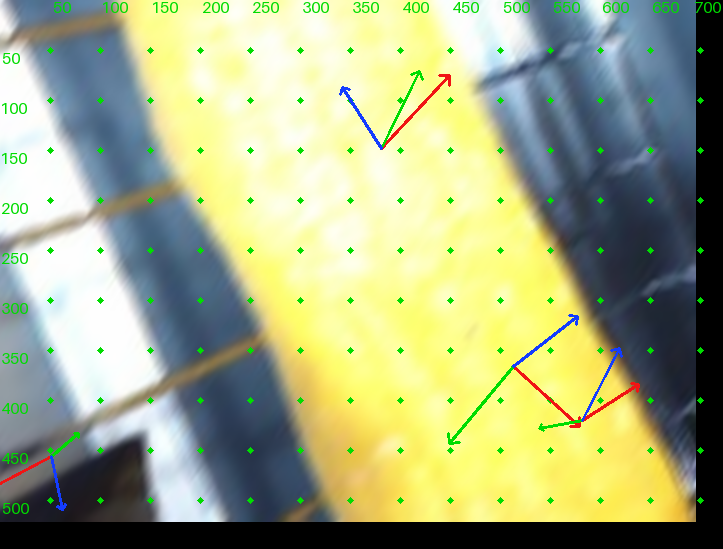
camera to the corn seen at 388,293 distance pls 137 mm
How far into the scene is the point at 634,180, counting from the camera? 286 mm
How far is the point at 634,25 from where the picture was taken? 281 mm
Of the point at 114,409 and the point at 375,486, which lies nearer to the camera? the point at 375,486
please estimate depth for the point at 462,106 147 mm
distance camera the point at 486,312 138 mm
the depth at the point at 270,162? 139 mm
